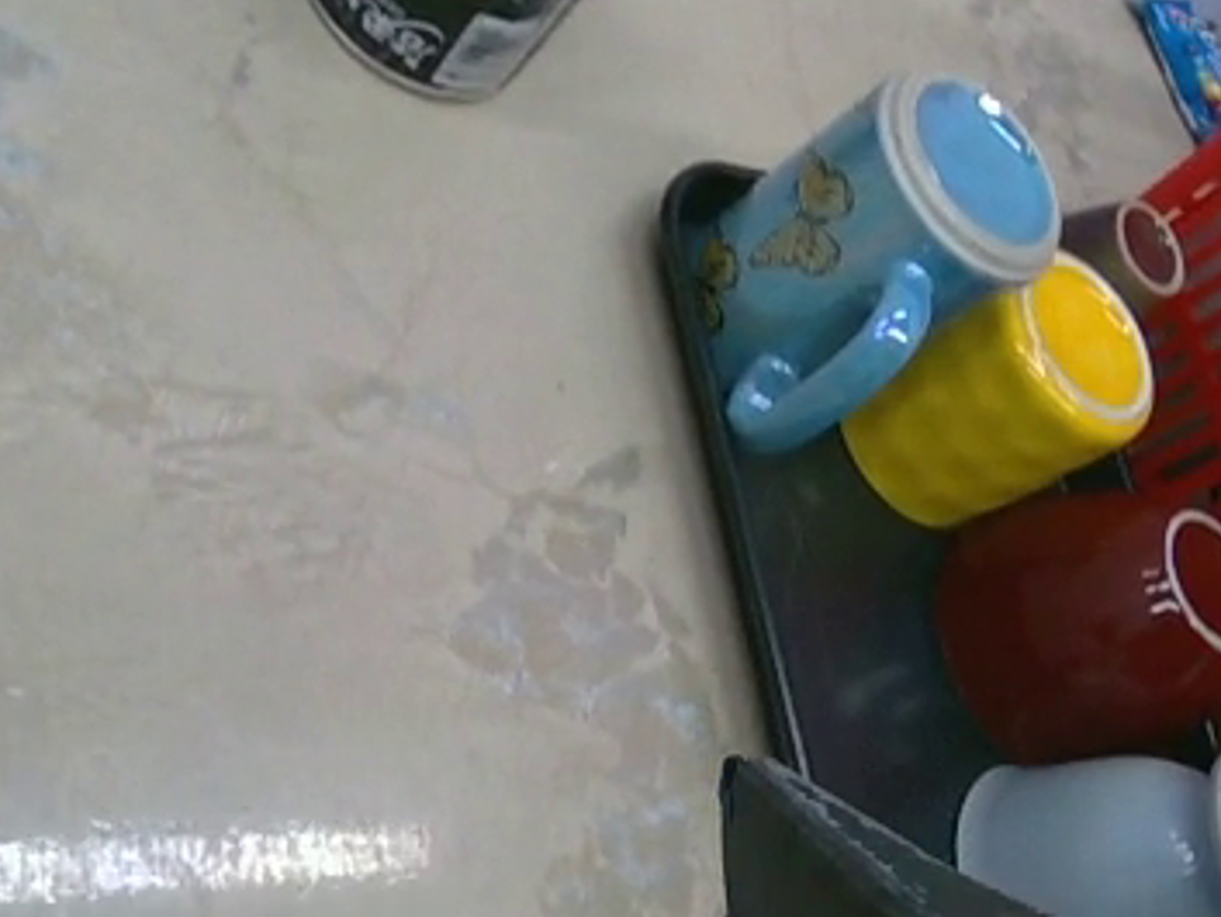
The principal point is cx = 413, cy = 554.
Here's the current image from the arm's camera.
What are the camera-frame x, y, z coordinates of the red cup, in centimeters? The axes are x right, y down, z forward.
25.0, 2.2, 48.6
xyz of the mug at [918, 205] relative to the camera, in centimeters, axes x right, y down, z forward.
16.0, -11.0, 42.6
